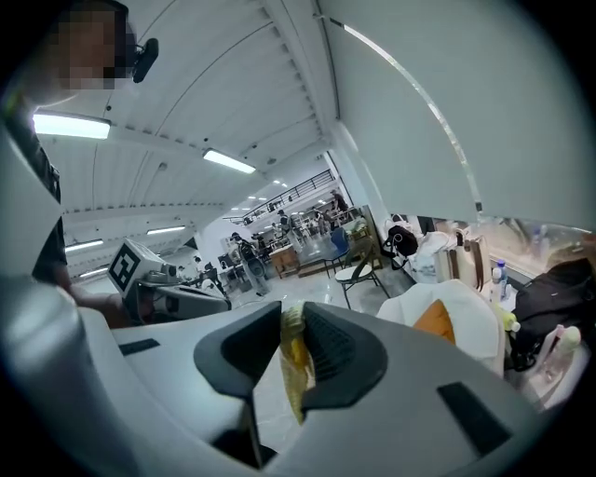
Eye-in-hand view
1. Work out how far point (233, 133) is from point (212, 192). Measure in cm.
It's about 195.9 centimeters.
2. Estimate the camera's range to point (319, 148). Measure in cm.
310.3 centimeters or so.
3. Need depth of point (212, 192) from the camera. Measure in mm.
Its depth is about 3369 millimeters.
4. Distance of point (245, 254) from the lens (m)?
Estimated at 3.060 meters.
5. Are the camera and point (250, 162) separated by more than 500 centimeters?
No
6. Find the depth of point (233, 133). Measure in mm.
1887 millimeters from the camera.
